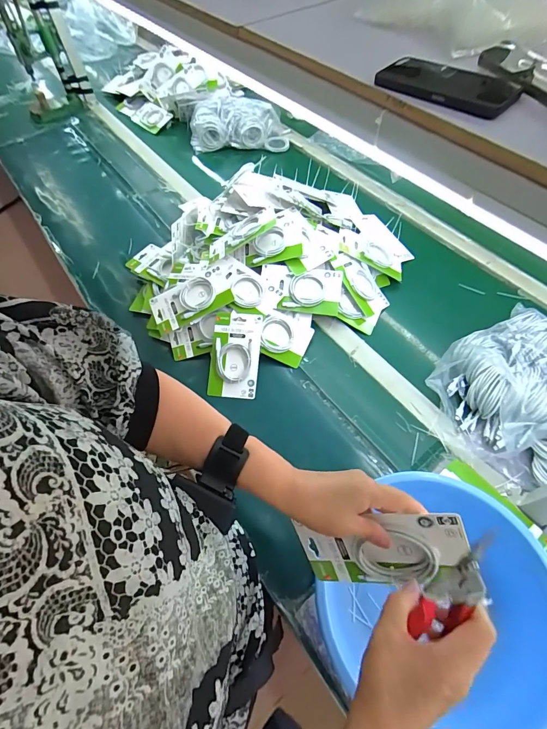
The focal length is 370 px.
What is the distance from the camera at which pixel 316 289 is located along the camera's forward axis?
82.6 cm

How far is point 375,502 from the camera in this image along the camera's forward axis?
1.134ft

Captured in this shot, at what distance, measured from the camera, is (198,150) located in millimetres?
1320

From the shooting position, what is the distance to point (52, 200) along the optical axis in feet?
3.877

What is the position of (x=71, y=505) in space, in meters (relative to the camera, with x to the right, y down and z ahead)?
(-0.103, 0.072, 0.187)

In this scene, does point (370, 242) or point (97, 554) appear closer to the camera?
point (97, 554)

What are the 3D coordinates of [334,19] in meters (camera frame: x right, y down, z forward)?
(0.133, -0.750, 0.794)

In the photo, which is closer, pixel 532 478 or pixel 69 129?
pixel 532 478

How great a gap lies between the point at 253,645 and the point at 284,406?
1.415ft

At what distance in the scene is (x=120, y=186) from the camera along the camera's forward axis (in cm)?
121.8

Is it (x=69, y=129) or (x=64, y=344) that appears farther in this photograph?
(x=69, y=129)

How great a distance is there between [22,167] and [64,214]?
453 millimetres

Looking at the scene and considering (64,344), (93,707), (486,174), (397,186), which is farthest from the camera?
(397,186)

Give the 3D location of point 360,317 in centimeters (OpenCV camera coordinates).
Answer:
(20.5, -11.0, 86.1)

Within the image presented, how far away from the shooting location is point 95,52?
1819mm

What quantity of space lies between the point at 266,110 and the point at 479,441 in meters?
1.272

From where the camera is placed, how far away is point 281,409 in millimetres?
749

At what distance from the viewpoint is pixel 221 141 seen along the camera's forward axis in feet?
4.319

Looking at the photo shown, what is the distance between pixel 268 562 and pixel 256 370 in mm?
359

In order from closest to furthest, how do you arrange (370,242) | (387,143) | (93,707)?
(93,707) → (387,143) → (370,242)

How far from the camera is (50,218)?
3.762 ft

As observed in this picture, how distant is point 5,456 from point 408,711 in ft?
1.017

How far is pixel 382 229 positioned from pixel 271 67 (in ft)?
1.630
